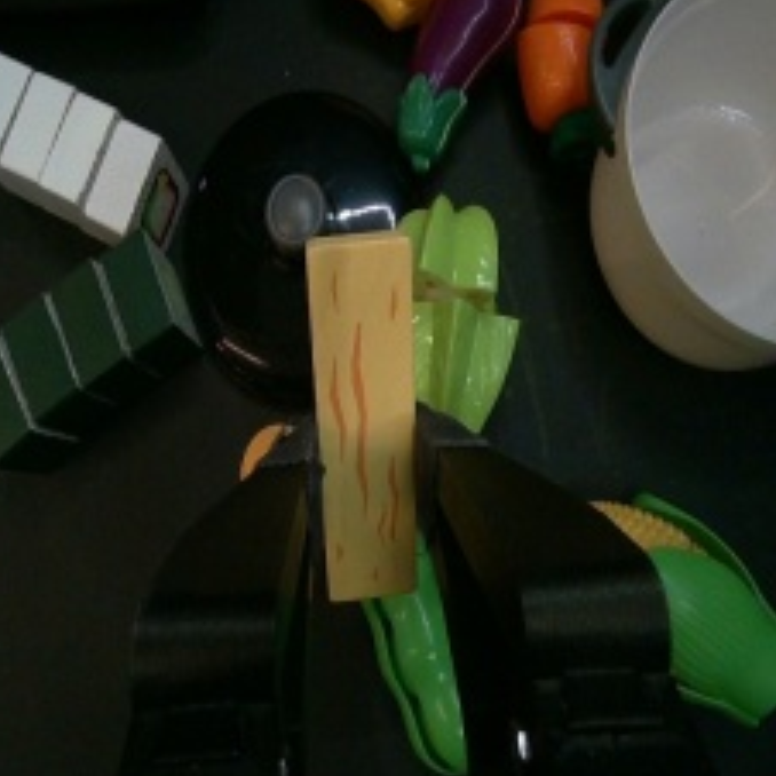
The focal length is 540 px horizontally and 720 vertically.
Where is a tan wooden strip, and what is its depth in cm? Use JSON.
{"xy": [358, 406], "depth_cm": 12.4}
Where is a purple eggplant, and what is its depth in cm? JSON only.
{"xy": [461, 29], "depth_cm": 23.0}
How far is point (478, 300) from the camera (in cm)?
20.6
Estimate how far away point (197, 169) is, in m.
0.27
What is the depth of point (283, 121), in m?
0.25
